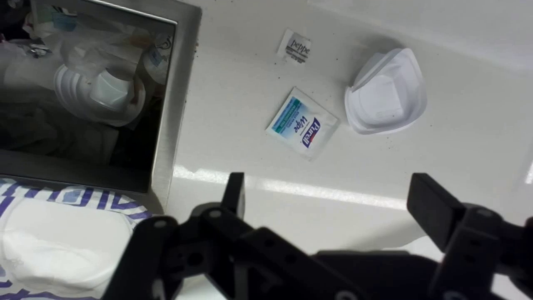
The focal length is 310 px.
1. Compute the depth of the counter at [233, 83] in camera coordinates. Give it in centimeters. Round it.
28 centimeters
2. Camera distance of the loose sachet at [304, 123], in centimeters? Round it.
30 centimeters
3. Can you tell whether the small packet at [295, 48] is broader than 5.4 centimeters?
No
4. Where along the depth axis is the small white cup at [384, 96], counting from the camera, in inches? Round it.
12 inches
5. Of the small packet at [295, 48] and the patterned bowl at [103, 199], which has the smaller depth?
The patterned bowl
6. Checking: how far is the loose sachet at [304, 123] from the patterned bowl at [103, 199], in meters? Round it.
0.19 meters
